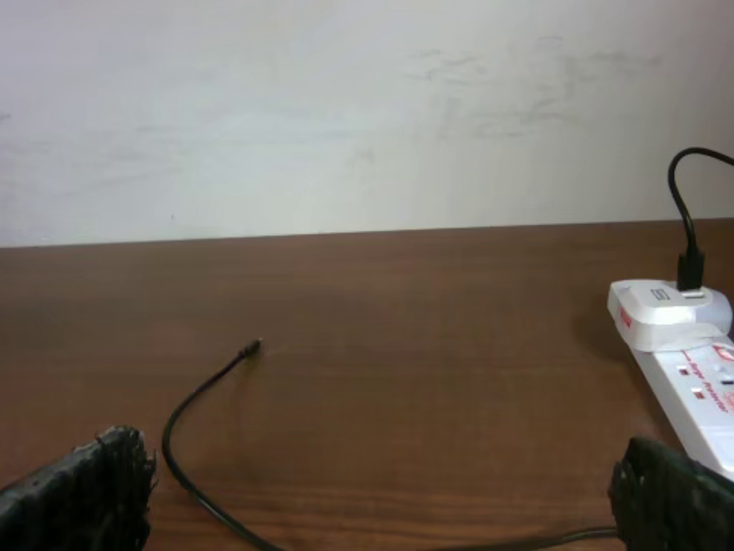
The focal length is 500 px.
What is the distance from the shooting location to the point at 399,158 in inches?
23.21

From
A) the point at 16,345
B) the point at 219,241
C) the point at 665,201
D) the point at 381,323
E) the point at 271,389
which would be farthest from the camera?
the point at 219,241

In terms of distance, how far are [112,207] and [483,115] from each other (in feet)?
1.592

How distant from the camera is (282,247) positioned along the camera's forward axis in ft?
2.031

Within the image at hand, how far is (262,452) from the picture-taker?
0.330 meters

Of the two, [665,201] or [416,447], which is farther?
[665,201]

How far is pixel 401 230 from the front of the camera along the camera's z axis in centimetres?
63.2

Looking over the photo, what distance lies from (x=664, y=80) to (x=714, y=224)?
18.1 centimetres

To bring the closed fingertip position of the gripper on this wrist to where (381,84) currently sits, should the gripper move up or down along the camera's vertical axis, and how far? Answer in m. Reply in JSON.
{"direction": "up", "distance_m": 0.247}

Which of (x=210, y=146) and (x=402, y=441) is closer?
(x=402, y=441)

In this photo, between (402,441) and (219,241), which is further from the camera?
(219,241)

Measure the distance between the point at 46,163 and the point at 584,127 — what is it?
0.659m

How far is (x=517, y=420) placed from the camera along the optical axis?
33.0cm

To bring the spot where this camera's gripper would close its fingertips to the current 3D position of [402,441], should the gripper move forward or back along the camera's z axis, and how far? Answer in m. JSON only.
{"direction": "forward", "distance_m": 0.229}

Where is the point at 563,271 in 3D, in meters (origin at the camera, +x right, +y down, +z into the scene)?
(0.202, -0.004, 0.501)

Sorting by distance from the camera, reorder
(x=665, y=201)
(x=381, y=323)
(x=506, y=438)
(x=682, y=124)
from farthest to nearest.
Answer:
(x=665, y=201) → (x=682, y=124) → (x=381, y=323) → (x=506, y=438)

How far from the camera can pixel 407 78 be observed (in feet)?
1.796

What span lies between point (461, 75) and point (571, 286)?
0.258 metres

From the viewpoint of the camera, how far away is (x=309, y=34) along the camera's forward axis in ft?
1.761

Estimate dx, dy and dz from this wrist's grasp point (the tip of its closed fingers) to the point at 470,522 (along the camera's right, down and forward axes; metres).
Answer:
(0.053, 0.101, 0.174)

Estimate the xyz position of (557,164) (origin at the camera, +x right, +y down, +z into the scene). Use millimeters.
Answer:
(224, -130, 572)

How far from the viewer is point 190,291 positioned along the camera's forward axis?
1.769 ft

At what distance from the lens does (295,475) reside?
1.017 feet

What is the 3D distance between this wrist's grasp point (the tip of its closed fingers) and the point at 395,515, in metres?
0.208

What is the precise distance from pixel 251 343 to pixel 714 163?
0.548 meters

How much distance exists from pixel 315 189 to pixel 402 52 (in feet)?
0.617

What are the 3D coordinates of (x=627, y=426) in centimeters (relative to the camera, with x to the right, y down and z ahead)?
(16.9, 9.8, 31.4)
